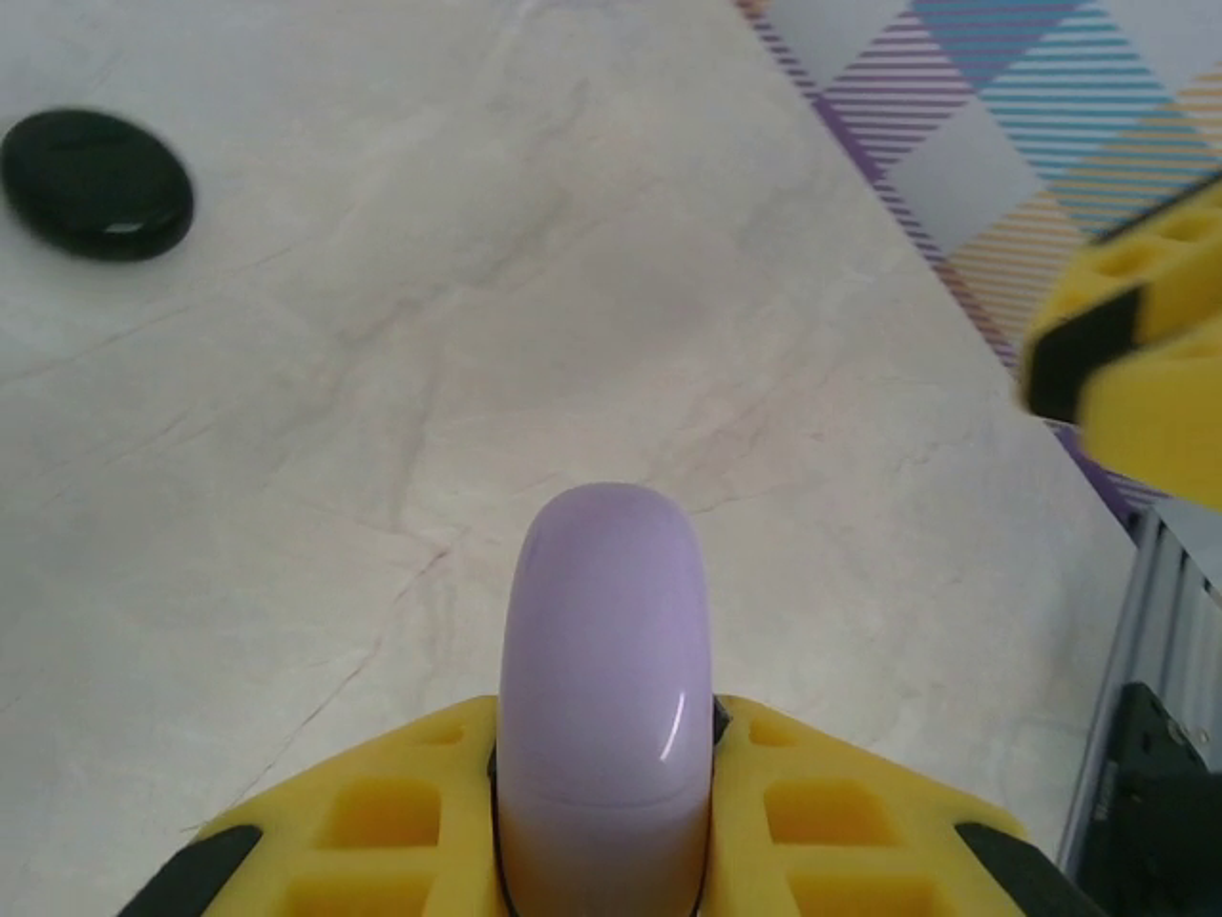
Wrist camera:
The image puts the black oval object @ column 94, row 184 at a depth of 0.216 metres.
